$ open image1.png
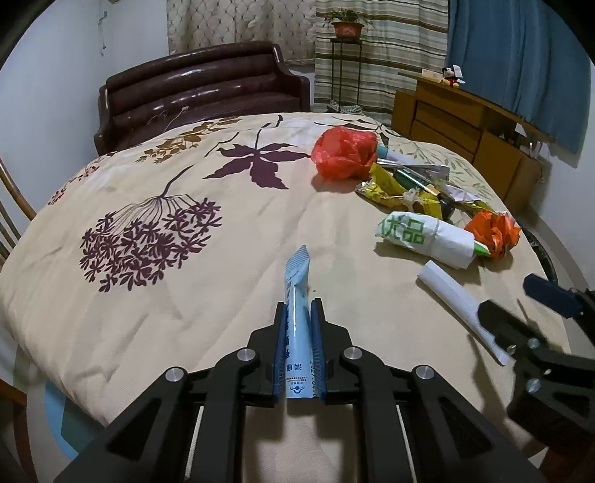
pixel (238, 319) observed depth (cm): 13
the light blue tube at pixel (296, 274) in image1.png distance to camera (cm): 13
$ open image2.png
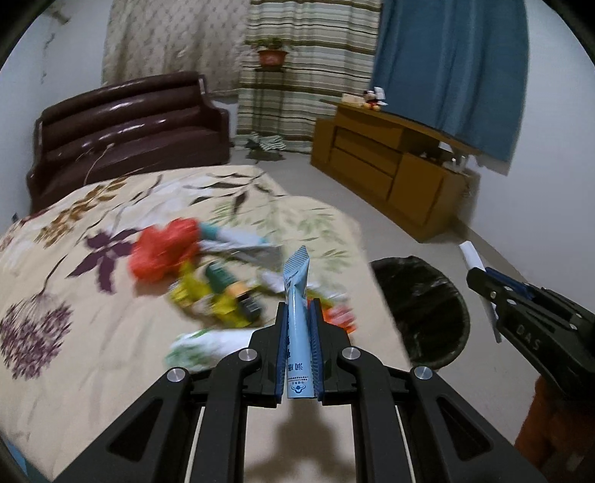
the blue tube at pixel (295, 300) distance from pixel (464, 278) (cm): 146
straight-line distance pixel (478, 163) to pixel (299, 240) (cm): 175
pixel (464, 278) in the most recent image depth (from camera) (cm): 115
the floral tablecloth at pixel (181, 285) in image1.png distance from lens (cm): 14
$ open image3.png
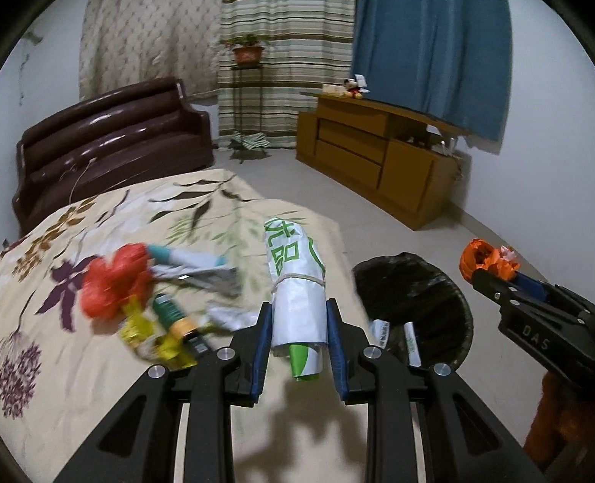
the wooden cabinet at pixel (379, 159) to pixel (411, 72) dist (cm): 89
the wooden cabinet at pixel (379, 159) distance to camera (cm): 137
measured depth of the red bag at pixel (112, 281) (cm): 16
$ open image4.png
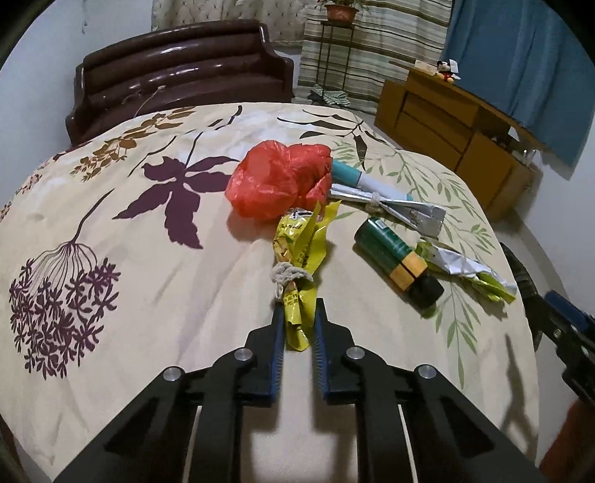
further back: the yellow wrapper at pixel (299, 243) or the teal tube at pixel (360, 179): teal tube
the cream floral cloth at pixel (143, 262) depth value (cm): 13
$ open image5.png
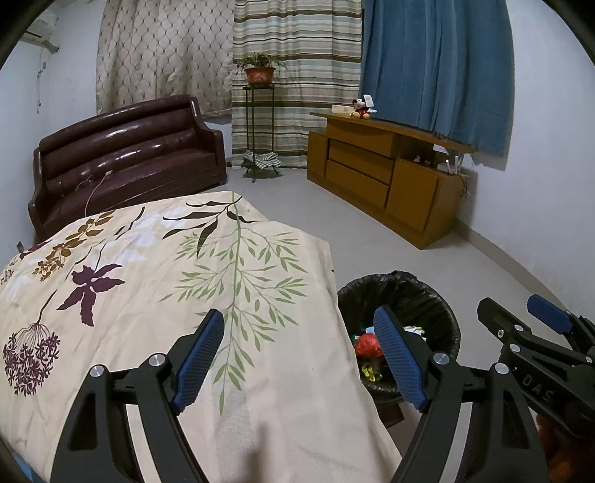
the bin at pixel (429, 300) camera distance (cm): 39
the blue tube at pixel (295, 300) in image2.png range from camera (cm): 11
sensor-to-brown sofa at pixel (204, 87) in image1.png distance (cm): 177
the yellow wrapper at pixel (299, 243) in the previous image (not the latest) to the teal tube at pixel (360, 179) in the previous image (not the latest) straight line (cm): 10
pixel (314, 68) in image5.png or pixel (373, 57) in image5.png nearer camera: pixel (373, 57) in image5.png
